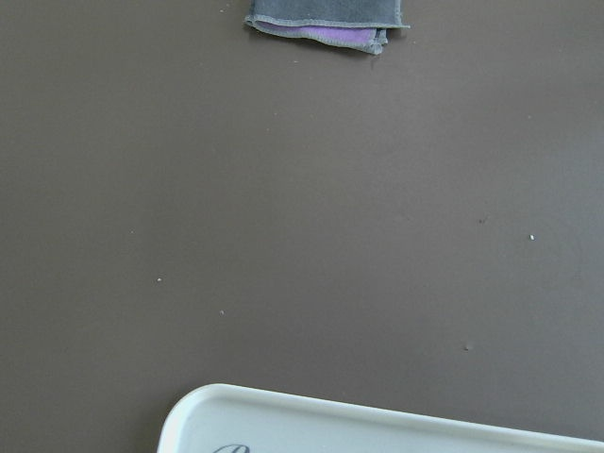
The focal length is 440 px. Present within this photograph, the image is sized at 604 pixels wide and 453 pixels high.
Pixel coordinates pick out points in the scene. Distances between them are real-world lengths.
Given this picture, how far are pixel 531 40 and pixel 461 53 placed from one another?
65 millimetres

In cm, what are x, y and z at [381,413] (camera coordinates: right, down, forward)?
(5.0, 12.1, 28.0)

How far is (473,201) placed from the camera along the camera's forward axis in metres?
0.33

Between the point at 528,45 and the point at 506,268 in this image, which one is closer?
the point at 506,268

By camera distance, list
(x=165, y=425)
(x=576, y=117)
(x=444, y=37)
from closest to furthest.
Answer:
(x=165, y=425)
(x=576, y=117)
(x=444, y=37)

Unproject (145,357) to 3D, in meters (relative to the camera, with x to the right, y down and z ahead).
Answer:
(-0.108, 0.091, 0.300)

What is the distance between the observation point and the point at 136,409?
29.1 cm

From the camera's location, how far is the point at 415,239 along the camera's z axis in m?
0.33

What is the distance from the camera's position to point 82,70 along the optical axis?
0.37m

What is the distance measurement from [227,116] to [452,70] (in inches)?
7.59

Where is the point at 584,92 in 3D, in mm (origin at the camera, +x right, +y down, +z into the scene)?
(235, -110, 362)

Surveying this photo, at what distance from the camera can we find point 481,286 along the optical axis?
0.32m

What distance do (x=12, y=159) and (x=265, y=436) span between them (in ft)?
0.94

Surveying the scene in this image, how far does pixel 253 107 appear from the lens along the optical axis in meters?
0.36

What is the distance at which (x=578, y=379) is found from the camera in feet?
0.97

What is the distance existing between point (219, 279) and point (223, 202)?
0.06m

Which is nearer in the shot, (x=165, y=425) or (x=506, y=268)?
(x=165, y=425)

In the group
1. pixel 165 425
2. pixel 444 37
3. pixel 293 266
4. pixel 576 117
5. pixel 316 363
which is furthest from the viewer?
pixel 444 37

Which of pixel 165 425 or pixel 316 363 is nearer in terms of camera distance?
pixel 165 425

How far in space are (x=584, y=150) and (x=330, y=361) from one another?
26.1 cm

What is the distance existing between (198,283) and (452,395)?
19.2 cm

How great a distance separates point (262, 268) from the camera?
1.046 feet

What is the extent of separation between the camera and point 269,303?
31.1 centimetres
